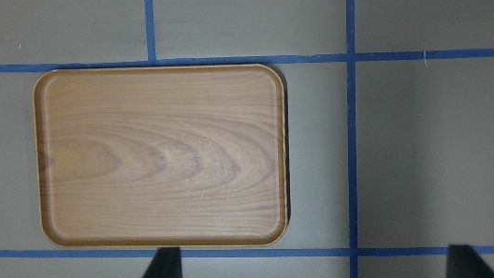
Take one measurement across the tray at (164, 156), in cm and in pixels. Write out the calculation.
Physical size ≈ 31.3 cm
Edges: (37, 162), (285, 154)
Apparent size = √((285 − 37)² + (162 − 154)²) = 248 px
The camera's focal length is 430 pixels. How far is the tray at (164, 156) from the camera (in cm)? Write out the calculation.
Distance from the camera = focal length × physical size ÷ apparent size = 430 × 31.3 ÷ 248 = 54.3 cm
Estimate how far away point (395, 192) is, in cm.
52.8
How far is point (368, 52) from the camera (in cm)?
51.9
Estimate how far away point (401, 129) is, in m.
0.523
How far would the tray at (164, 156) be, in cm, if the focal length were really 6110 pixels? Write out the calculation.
Distance from the camera = focal length × physical size ÷ apparent size = 6110 × 31.3 ÷ 248 = 771.1 cm
